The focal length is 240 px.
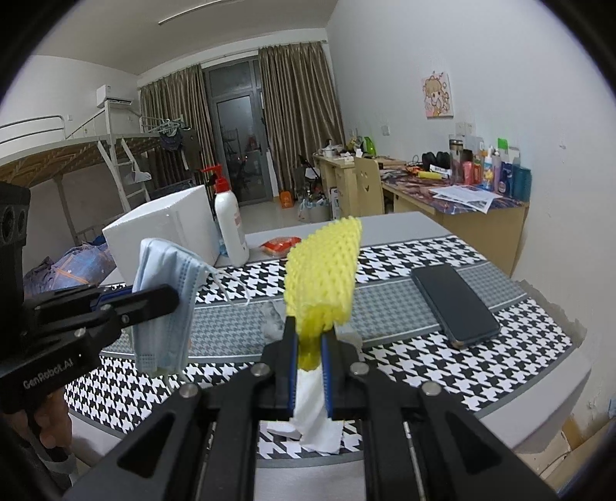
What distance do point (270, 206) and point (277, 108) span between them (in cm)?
164.5

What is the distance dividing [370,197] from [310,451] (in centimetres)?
118.4

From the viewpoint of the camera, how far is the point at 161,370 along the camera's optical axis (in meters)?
0.134

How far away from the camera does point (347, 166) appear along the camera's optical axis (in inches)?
68.10

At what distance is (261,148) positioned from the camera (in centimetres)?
358.1

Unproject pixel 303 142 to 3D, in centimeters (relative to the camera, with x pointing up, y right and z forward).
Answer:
(193.4, -7.3, 344.9)

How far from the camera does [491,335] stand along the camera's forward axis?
207 mm

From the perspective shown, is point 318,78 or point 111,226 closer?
point 111,226

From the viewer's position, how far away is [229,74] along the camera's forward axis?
287.7 centimetres

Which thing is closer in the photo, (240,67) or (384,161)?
(384,161)

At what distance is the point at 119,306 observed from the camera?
0.328ft

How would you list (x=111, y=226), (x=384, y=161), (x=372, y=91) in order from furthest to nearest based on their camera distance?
1. (x=372, y=91)
2. (x=384, y=161)
3. (x=111, y=226)

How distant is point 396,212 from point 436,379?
2.955 feet

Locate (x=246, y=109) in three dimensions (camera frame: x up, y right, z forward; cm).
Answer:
(254.7, -103.1, 324.4)

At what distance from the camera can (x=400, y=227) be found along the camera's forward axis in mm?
524

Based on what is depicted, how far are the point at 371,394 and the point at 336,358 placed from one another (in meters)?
0.024

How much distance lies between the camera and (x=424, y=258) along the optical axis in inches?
15.53
